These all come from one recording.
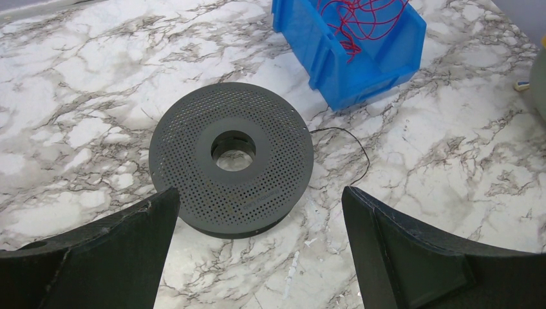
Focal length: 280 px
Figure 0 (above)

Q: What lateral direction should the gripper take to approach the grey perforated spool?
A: Left.
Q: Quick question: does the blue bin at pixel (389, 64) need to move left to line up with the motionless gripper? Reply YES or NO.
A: YES.
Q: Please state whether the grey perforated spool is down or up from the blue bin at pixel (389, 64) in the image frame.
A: Down.
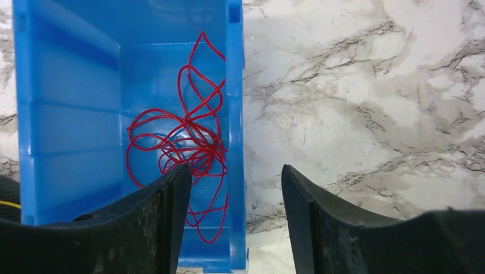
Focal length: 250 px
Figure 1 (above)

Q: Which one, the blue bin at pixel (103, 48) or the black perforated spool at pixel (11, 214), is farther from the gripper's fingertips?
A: The black perforated spool.
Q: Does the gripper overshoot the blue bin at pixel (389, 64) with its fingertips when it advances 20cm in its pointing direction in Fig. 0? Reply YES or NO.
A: NO.
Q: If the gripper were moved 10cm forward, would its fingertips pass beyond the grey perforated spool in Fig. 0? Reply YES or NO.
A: NO.
